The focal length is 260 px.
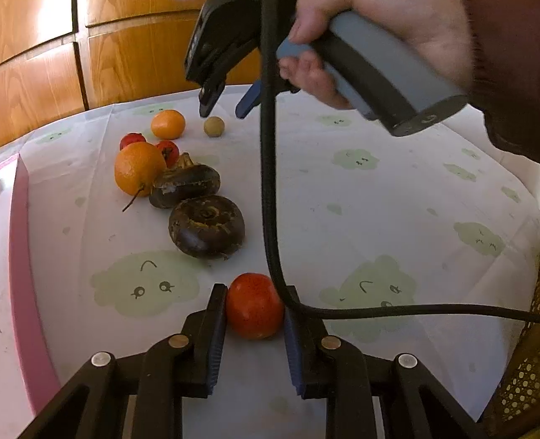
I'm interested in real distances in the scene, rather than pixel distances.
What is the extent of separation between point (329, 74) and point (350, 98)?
1.9 cm

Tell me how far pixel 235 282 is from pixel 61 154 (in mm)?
283

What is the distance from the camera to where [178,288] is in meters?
0.124

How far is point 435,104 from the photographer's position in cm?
7.8

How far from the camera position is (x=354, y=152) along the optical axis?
0.275 m

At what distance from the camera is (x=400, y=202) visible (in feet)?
0.685

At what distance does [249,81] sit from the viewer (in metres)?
0.488

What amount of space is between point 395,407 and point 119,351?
113mm

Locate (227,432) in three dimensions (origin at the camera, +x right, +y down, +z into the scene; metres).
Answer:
(-0.015, 0.083, 0.073)

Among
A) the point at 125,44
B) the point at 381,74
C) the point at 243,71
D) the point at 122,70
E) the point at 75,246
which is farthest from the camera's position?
the point at 243,71

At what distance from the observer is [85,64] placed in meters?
0.309

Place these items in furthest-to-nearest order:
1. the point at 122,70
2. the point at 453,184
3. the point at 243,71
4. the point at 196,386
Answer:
the point at 243,71, the point at 122,70, the point at 453,184, the point at 196,386

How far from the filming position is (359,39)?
3.67 inches

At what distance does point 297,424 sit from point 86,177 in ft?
0.809

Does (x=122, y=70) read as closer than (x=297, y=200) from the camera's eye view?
No

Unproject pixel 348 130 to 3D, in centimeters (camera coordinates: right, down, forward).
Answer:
(10.8, -12.1, 32.5)

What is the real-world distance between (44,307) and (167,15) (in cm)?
48.1

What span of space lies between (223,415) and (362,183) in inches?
8.22

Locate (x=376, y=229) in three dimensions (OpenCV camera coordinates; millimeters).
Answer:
(78, 7, 176)

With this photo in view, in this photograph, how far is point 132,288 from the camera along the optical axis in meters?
0.119

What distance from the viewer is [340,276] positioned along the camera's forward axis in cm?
14.1

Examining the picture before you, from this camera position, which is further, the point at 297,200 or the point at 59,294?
the point at 297,200

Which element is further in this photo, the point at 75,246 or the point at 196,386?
the point at 75,246
